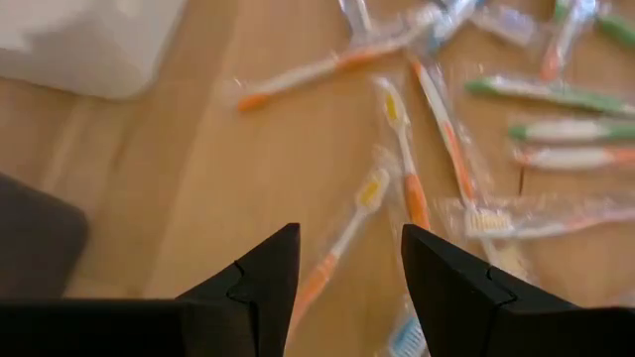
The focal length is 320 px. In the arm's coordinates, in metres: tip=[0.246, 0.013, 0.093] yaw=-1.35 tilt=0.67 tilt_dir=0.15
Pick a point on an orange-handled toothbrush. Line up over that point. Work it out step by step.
Orange-handled toothbrush: at (349, 227)
Going straight down, the gripper lands at: (328, 261)
Error right in the image ≈ 0.014 m
Error up in the image ≈ 0.022 m
Image right, in the arm's axes = (cos(yaw), sin(yaw)) = (cos(-1.35), sin(-1.35)) = (0.219, -0.976)
Image up, in the arm's axes = (-sin(yaw), cos(yaw)) = (0.976, 0.219)
Move = error right × image right + error up × image up = 0.014 × (0.219, -0.976) + 0.022 × (0.976, 0.219) = (0.025, -0.009) m
Goal = tip + move = (0.246, 0.013) + (0.025, -0.009) = (0.271, 0.004) m
Distance to move = √(0.025² + (-0.009)²) = 0.027 m
Lined up before moving (within 0.02 m)? 0.027 ≥ 0.02, so no
